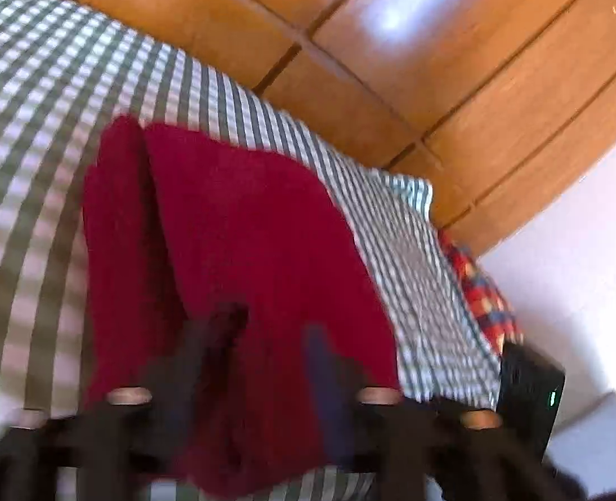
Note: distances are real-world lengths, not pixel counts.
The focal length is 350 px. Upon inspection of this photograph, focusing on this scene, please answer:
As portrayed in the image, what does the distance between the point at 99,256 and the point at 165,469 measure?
159mm

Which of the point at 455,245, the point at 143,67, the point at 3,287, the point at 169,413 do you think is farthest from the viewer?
the point at 455,245

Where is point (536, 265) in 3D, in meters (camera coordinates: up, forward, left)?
(-0.059, 1.100, -0.870)

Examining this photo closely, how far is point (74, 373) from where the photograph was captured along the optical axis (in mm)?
136

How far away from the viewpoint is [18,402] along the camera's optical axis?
0.11m

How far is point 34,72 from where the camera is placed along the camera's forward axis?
0.723 ft

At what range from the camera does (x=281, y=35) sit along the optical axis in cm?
51.2

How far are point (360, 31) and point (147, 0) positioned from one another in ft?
1.22

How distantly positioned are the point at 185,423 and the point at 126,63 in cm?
41.7

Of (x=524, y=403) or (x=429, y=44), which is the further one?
(x=429, y=44)

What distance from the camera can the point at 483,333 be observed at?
71.1cm

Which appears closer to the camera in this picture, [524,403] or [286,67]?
[524,403]

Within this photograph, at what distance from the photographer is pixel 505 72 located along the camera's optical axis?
25.18 inches

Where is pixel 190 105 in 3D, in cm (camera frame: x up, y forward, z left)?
(17.6, 37.5, 13.7)

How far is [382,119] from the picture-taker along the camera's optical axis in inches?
27.48

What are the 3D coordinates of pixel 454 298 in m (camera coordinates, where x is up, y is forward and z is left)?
(-0.107, 0.724, -0.332)

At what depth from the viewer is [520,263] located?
1.15 metres

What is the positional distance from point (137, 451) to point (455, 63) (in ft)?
2.58

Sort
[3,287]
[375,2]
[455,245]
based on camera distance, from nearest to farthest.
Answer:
1. [3,287]
2. [375,2]
3. [455,245]

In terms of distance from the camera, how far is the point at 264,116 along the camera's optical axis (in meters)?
0.50

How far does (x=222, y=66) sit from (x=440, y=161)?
22.80 inches

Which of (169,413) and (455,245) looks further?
(455,245)

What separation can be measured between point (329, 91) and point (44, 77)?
0.51 meters
